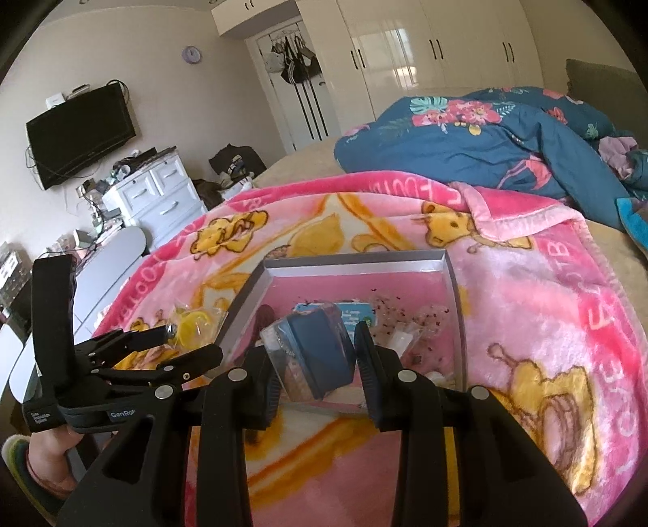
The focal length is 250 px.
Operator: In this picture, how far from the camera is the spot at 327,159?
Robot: 1068 millimeters from the camera.
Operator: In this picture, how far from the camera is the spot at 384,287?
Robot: 348 millimeters from the camera.
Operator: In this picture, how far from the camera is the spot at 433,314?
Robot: 263 millimeters from the camera.
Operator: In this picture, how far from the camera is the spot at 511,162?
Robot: 399 millimeters from the camera.
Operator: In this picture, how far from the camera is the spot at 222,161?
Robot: 2028 millimeters from the camera.
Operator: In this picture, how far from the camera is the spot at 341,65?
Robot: 1890 millimeters from the camera.
